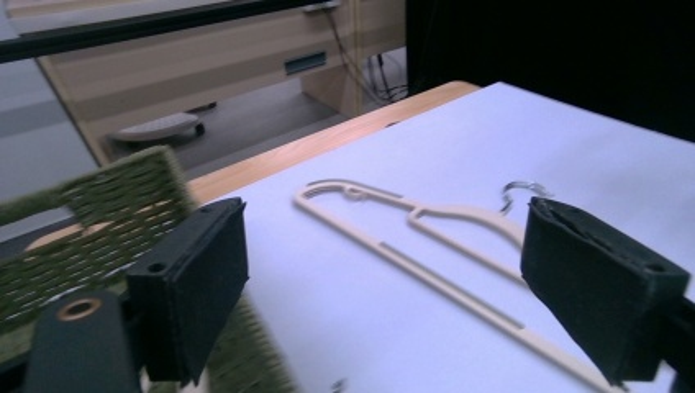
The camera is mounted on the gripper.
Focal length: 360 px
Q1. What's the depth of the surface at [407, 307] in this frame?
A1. about 317 millimeters

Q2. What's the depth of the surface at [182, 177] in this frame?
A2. about 286 millimeters

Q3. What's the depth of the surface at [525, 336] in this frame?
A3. about 286 millimeters

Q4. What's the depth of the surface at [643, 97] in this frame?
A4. about 896 millimeters

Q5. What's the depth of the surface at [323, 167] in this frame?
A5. about 499 millimeters

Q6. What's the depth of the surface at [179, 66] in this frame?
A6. about 1302 millimeters

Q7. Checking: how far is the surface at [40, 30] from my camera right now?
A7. about 1000 millimeters

